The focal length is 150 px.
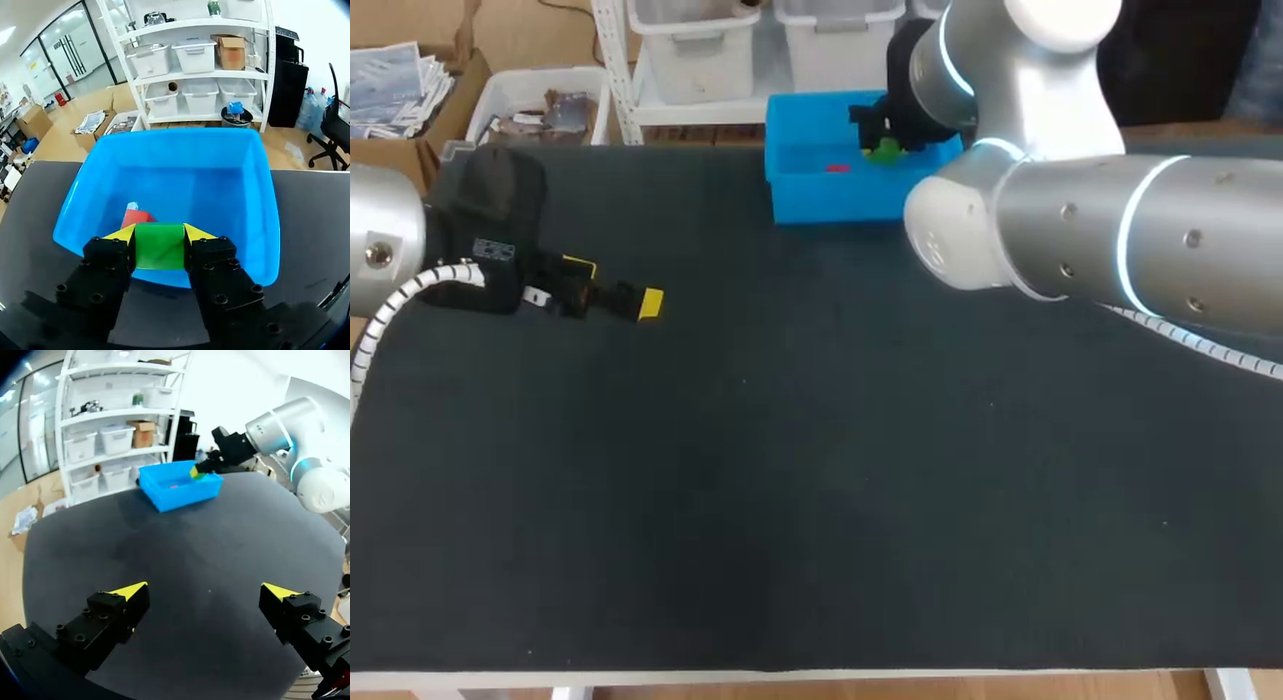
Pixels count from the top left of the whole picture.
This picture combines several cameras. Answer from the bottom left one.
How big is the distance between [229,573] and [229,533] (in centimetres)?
12.5

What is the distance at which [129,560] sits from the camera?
0.992 feet

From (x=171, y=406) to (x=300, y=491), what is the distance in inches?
59.90

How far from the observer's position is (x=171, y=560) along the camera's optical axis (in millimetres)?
312

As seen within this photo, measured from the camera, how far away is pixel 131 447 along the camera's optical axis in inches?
53.17

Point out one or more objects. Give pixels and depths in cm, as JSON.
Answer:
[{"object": "box", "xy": [165, 494], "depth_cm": 38.9}]

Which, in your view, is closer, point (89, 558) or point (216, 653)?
point (216, 653)

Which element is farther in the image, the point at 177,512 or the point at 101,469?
the point at 101,469

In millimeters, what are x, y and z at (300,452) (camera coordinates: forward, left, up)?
(199, -235, 147)

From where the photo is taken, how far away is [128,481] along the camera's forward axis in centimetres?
153.3

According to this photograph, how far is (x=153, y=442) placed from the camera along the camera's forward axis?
146.9cm

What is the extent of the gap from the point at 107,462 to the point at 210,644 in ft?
5.740

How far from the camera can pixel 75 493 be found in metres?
1.286

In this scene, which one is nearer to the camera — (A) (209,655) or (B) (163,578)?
(A) (209,655)

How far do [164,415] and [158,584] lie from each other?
6.323ft

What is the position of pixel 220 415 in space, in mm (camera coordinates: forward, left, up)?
(1930, -621, 1771)

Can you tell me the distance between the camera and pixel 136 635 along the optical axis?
0.198m

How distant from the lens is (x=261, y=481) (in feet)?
2.311
